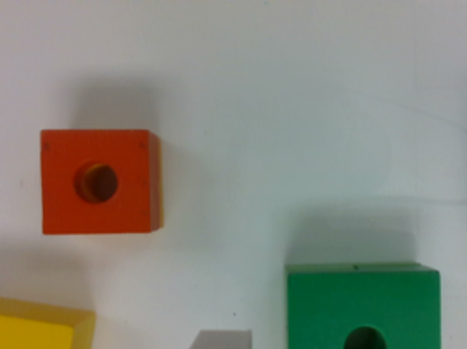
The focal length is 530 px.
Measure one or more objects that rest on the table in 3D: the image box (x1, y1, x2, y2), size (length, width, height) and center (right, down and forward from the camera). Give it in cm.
red block: [42, 130, 161, 235]; [4.1, 3.9, 3.0]; [-5.0, 0.4, 22.2] cm

